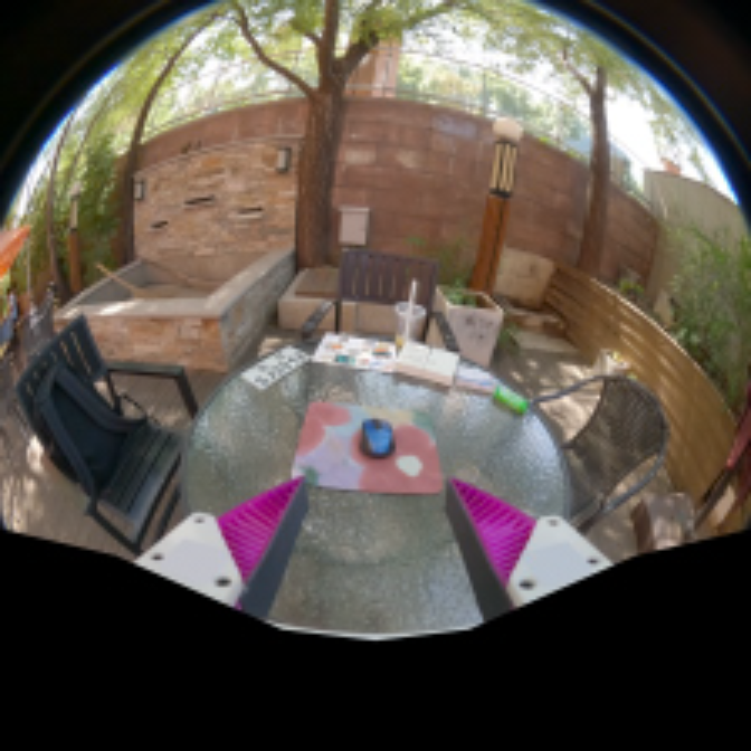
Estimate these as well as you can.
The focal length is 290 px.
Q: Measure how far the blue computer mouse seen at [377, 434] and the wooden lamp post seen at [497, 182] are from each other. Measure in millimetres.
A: 2300
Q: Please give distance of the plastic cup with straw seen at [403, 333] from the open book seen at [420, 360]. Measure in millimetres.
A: 115
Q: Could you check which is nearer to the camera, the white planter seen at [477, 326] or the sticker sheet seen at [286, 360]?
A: sticker sheet
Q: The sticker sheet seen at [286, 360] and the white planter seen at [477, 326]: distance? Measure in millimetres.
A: 1564
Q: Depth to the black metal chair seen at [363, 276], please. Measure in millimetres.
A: 1394
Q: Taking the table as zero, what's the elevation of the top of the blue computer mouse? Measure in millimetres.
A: 36
